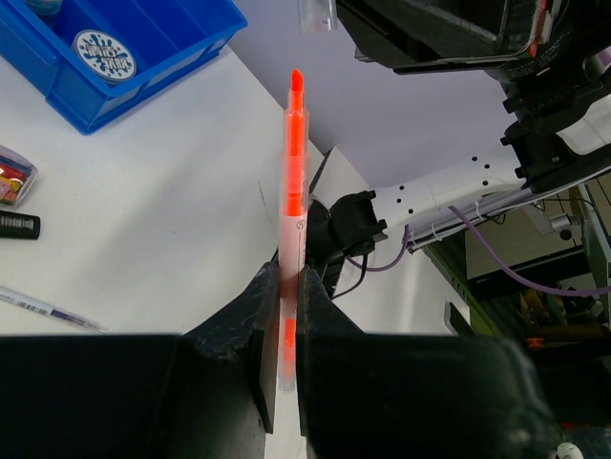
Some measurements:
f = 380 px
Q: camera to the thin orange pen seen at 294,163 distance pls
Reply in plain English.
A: The camera is 12.0 centimetres from the thin orange pen seen at 294,163.
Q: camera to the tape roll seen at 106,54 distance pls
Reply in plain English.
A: The camera is 40.4 centimetres from the tape roll seen at 106,54.
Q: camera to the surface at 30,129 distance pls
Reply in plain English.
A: The camera is 39.1 centimetres from the surface at 30,129.
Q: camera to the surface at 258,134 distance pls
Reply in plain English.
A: The camera is 67.0 centimetres from the surface at 258,134.
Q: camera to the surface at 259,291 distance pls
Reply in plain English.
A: The camera is 11.3 centimetres from the surface at 259,291.
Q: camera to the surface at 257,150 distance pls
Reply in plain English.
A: The camera is 65.0 centimetres from the surface at 257,150.
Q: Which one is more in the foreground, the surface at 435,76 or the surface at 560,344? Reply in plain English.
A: Should be the surface at 435,76.
